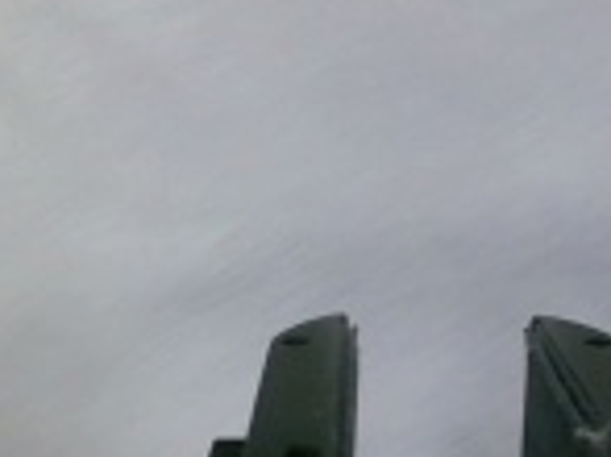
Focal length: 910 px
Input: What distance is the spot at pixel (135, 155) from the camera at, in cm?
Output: 21.4 centimeters
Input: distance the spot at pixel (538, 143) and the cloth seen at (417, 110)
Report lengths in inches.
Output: 1.1 inches
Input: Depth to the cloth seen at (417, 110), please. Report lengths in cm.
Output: 19.5 centimeters
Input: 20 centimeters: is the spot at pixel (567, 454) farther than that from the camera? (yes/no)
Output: no
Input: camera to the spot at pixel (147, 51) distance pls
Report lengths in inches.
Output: 9.3 inches
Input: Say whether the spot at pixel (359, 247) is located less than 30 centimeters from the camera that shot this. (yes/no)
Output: yes
